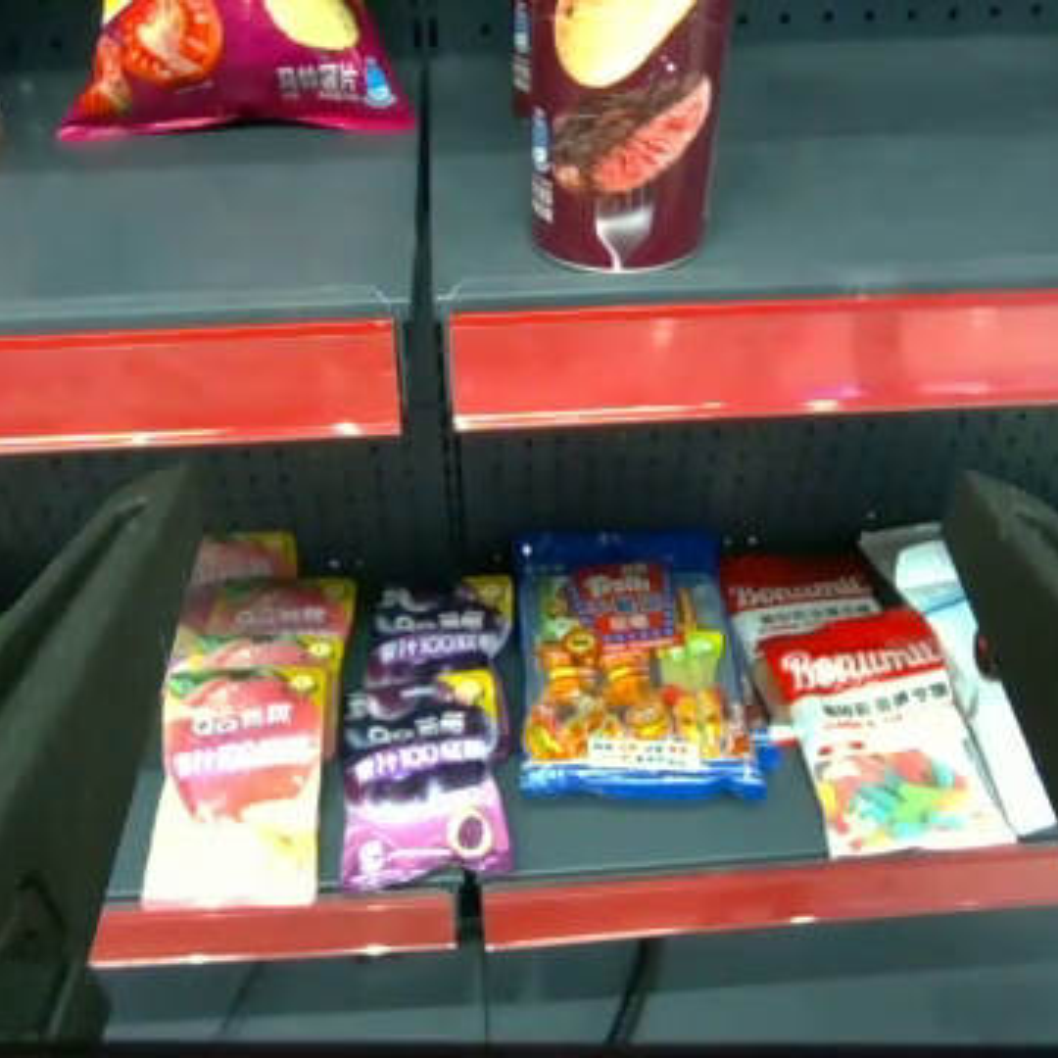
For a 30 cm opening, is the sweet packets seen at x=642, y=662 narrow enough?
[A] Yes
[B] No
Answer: A
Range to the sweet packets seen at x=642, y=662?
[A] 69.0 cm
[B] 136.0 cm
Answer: A
